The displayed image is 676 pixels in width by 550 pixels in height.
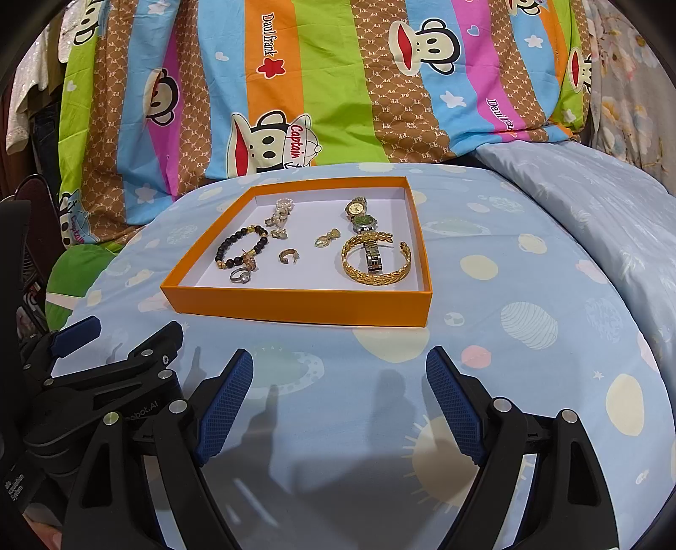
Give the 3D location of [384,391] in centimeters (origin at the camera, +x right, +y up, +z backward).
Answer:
(2.5, -5.9, -13.6)

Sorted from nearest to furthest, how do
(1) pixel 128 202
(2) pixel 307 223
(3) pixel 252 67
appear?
(2) pixel 307 223
(3) pixel 252 67
(1) pixel 128 202

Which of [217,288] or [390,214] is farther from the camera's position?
[390,214]

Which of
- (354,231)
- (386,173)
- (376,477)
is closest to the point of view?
(376,477)

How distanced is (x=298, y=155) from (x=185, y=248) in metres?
0.344

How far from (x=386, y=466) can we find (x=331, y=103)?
2.004 feet

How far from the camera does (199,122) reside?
513mm

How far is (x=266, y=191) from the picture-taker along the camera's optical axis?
1.089 ft

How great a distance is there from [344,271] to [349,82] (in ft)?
1.664

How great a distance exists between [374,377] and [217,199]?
1.305 feet

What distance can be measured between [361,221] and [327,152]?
0.338 m

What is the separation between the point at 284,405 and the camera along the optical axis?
0.135 metres

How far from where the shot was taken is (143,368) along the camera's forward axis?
9.0 centimetres

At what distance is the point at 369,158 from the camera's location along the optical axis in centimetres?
49.9

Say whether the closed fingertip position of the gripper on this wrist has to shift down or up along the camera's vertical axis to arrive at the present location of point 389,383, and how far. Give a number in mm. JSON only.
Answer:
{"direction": "down", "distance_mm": 19}

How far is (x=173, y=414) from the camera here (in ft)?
0.207

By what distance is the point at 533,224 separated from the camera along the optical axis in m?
0.249

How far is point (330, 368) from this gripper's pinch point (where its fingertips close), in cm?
2.6

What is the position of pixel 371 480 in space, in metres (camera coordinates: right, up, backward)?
(0.015, -0.093, -0.099)

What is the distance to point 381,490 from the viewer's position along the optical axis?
0.095 meters

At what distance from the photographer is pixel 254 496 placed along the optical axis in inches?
3.75

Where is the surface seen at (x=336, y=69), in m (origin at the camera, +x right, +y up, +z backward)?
(-0.007, 0.503, -0.457)

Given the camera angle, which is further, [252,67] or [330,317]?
[252,67]

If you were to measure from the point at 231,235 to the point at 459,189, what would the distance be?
1.016 feet

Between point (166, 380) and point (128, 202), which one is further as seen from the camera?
point (128, 202)

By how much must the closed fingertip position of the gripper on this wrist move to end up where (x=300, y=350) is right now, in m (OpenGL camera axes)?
(-0.026, -0.005, -0.035)

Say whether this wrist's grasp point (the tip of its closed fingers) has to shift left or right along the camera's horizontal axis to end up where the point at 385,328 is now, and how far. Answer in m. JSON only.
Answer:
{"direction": "right", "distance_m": 0.029}
